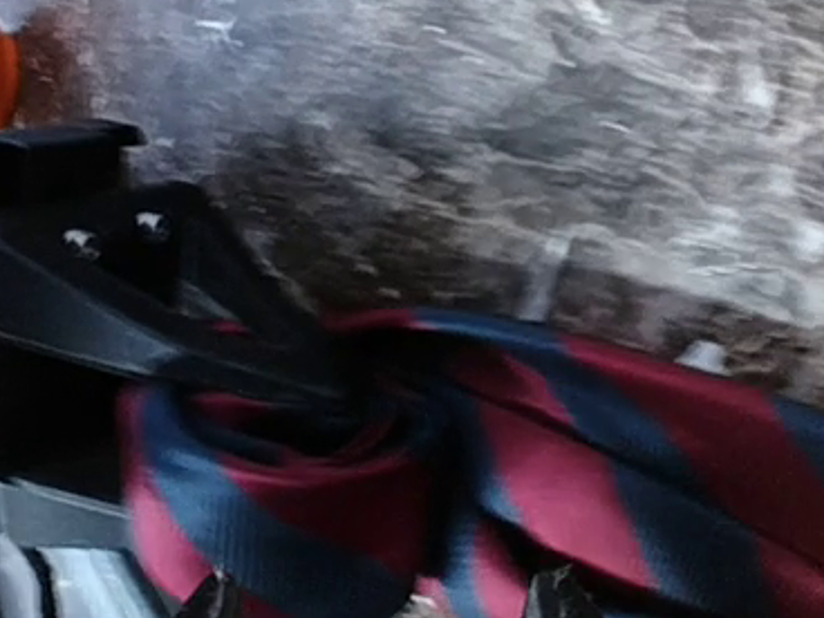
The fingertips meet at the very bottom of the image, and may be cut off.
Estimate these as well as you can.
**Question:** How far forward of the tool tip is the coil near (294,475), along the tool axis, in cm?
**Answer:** 2.3 centimeters

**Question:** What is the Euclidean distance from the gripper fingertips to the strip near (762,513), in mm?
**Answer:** 52 millimeters

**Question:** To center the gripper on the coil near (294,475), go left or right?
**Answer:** Left

